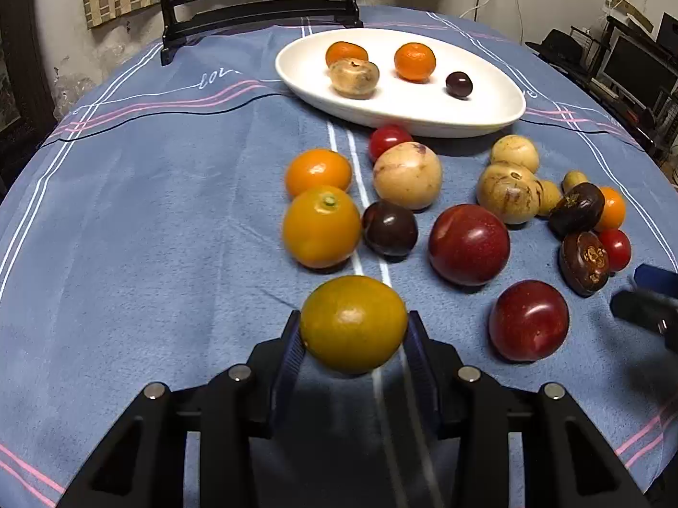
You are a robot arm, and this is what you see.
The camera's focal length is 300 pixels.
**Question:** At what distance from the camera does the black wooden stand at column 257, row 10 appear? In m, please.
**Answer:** 0.39 m

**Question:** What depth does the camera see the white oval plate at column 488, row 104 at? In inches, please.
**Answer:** 10 in

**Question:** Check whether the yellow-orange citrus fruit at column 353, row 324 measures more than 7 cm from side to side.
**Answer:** No

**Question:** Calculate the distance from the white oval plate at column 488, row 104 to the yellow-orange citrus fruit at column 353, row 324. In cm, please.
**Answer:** 28 cm

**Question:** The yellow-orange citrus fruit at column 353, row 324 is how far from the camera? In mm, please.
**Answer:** 96 mm

